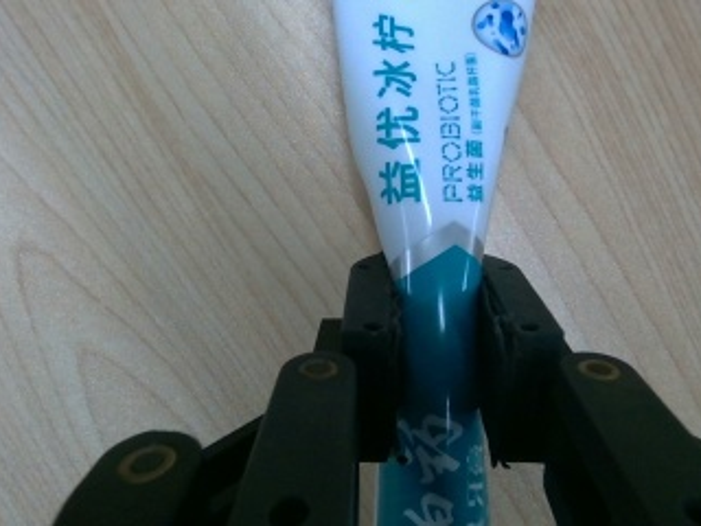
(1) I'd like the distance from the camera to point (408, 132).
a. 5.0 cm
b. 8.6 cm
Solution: b
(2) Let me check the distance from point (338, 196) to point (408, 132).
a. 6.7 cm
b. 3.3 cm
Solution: b
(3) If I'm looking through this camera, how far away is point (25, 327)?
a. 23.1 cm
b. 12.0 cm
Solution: b
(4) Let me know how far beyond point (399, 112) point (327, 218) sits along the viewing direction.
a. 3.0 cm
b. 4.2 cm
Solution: a
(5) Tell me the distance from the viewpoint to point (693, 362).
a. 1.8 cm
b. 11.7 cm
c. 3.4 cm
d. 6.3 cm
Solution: b
